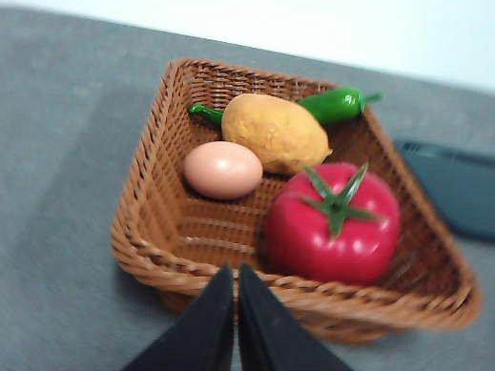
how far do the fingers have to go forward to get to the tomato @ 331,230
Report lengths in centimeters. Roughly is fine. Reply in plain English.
To be level with the tomato @ 331,230, the gripper must still advance 10 cm.
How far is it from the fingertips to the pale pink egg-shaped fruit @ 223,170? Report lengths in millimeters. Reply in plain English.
The pale pink egg-shaped fruit @ 223,170 lies roughly 187 mm from the fingertips.
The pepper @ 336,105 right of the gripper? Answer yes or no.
yes
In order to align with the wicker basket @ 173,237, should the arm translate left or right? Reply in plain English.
The side of the gripper that the wicker basket @ 173,237 is on is the left.
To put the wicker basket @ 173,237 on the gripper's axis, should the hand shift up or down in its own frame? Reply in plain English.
In the tool frame, the vertical direction toward the wicker basket @ 173,237 is down.
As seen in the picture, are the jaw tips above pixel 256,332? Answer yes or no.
Yes.
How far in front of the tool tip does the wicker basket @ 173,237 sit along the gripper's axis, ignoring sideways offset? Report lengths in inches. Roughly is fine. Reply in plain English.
Along the tool axis, the wicker basket @ 173,237 sits beyond the tool tip by 6 in.
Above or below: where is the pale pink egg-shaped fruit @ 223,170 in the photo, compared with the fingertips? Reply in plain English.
In the photo, the pale pink egg-shaped fruit @ 223,170 is above the fingertips.
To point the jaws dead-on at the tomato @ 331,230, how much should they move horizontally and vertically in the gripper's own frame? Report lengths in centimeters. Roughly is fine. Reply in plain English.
In the gripper's frame, pointing the fingers straight at the tomato @ 331,230 calls for a shift of 5 cm to the right and 4 cm down.
